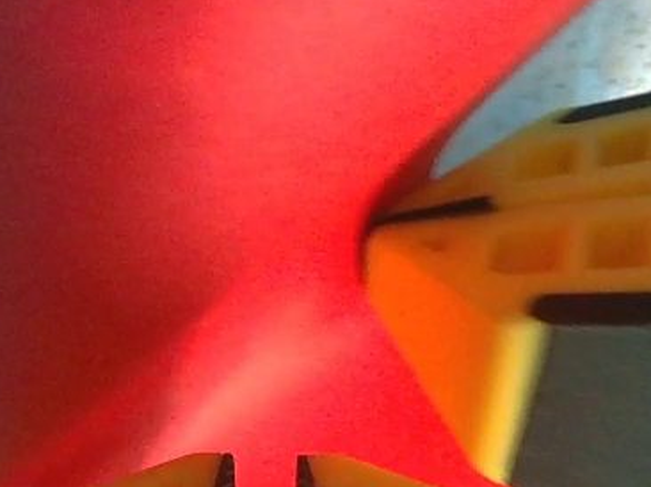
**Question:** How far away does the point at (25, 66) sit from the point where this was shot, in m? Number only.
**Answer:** 0.070

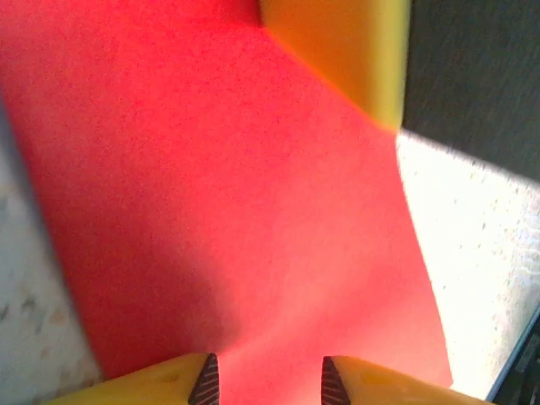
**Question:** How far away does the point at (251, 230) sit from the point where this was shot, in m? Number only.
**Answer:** 0.095

